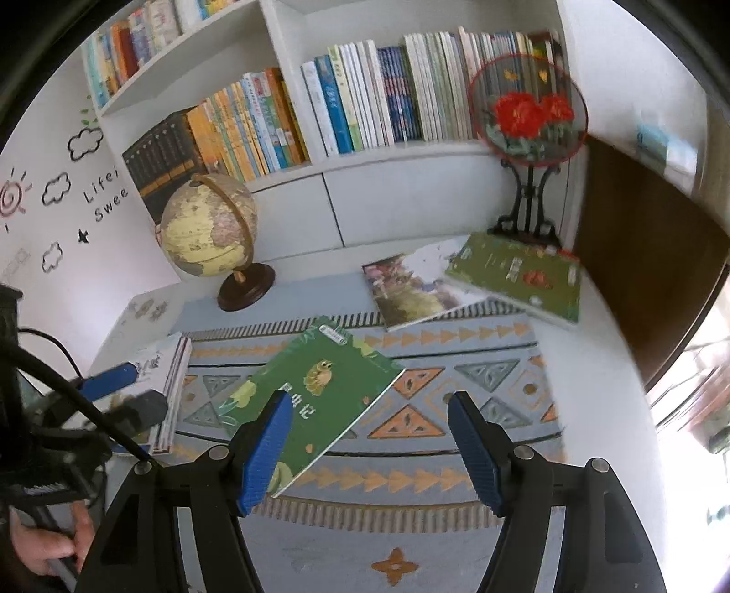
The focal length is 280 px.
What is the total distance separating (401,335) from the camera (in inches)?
15.27

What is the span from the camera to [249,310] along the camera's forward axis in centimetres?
50.1

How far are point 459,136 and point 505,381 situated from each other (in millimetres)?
432

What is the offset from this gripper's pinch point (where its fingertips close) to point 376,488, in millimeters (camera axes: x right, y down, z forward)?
(7, 137, 127)

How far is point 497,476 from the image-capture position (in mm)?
65

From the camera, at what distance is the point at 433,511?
22.7cm

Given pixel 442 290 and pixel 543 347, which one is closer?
pixel 543 347

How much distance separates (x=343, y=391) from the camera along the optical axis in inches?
13.43

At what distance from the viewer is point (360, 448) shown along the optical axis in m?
0.291

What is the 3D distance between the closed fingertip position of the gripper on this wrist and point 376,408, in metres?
0.203

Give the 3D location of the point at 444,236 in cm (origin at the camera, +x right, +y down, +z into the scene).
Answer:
(15.2, -17.1, 53.0)

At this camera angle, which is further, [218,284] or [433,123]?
[218,284]

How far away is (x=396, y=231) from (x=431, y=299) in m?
0.200

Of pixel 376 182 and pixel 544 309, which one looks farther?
pixel 376 182

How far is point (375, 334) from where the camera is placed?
400mm

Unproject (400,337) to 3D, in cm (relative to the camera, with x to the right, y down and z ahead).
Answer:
(4.4, 2.0, 38.6)

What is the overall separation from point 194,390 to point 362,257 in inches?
15.44

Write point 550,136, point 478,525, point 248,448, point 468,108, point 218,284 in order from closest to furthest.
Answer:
1. point 248,448
2. point 478,525
3. point 550,136
4. point 468,108
5. point 218,284

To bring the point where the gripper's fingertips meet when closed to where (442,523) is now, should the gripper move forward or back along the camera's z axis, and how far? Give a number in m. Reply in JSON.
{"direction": "forward", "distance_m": 0.087}

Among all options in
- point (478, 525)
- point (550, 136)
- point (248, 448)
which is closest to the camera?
point (248, 448)

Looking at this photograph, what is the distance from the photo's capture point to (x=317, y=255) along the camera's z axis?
58.0 centimetres

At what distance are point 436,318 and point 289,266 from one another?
13.37 inches

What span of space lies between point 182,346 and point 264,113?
46.8cm

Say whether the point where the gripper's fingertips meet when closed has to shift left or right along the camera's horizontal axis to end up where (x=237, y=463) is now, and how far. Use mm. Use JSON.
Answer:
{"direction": "left", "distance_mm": 40}

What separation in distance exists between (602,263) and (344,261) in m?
0.502

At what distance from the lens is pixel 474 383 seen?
314 millimetres

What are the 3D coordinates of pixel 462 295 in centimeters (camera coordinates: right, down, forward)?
(14.2, -4.0, 40.7)
